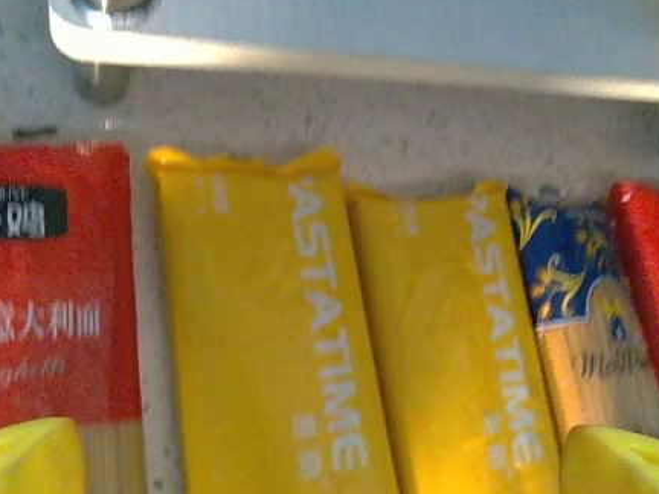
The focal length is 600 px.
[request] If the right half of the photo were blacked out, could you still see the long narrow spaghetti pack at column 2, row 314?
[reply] Yes.
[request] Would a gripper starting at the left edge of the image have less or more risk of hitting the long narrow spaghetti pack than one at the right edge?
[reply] More.
